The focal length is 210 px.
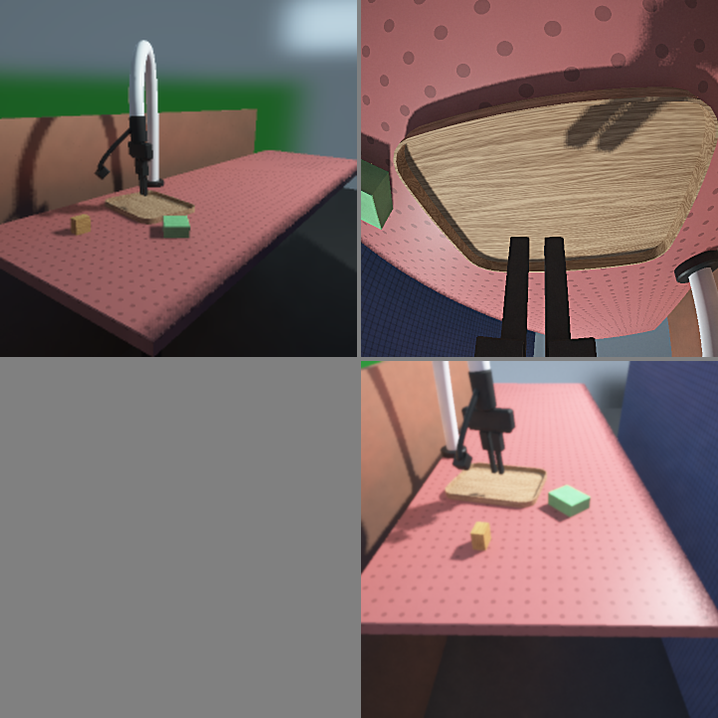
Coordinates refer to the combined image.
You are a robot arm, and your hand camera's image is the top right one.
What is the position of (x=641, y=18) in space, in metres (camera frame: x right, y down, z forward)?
(0.056, -0.088, 0.082)

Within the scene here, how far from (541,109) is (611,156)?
2.53 inches

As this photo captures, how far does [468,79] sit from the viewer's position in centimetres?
11.4

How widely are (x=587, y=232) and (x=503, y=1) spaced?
0.207m

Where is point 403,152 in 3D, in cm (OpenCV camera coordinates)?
(-11.2, -2.2, 14.7)

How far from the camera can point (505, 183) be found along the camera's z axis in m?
0.167

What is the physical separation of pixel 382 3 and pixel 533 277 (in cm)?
36.2

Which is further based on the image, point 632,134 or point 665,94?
point 632,134

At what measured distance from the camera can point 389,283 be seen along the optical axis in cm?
54.4

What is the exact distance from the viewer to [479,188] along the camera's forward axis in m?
0.172

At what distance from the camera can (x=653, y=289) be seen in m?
0.351

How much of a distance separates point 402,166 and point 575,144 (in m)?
0.140

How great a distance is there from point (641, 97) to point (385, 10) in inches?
6.48

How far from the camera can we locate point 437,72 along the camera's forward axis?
110 mm

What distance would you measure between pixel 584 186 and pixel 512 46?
11.3 centimetres

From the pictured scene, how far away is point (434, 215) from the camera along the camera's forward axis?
0.188 metres

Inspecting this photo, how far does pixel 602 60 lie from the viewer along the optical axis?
0.102 meters

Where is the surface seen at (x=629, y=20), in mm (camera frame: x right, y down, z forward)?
(49, -86, 84)

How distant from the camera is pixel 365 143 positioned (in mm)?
147
